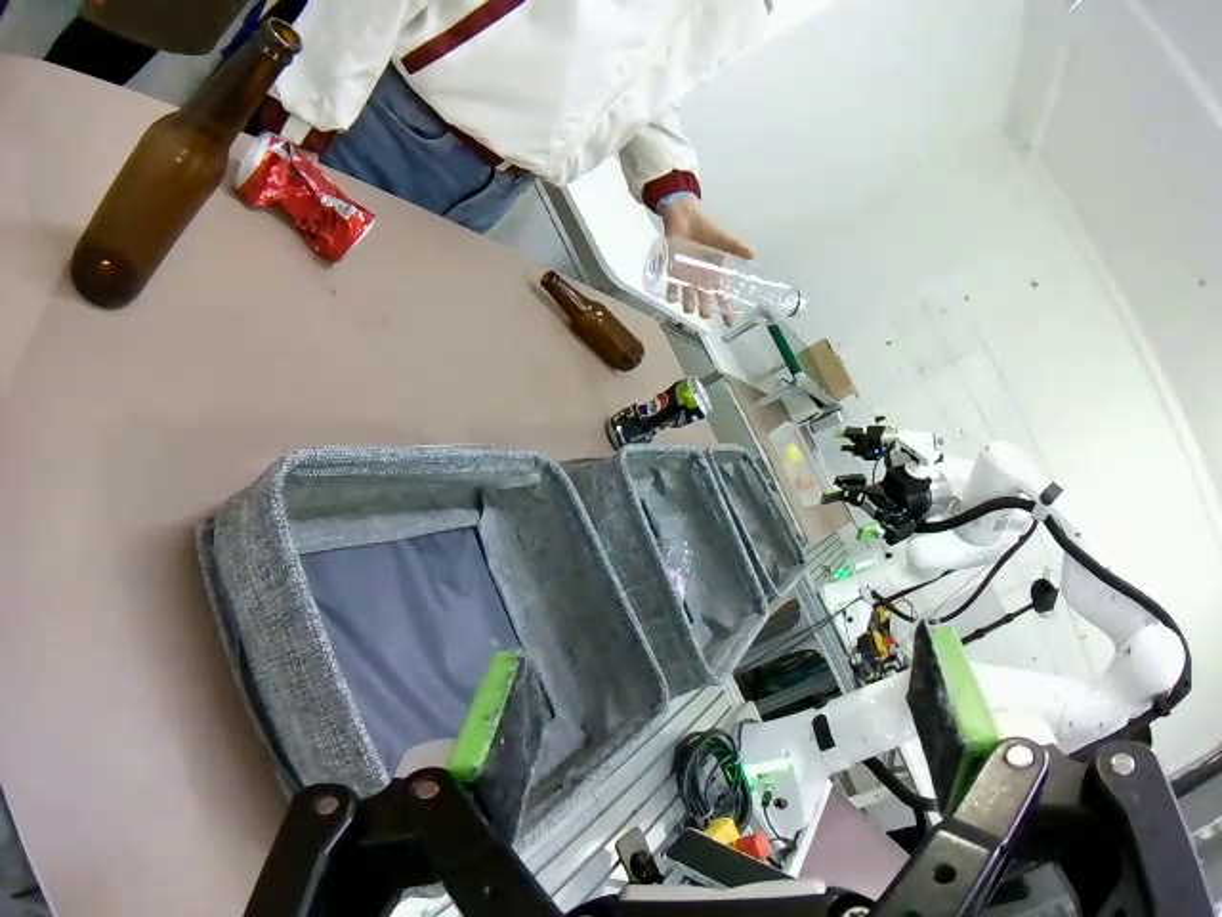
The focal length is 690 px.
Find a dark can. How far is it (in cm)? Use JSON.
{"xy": [659, 411], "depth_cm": 84.3}
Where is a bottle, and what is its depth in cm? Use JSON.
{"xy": [168, 176], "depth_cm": 27.7}
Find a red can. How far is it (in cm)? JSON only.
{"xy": [302, 195], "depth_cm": 49.0}
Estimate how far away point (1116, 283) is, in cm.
278.2
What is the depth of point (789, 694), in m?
2.495
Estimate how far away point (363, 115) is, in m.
0.658
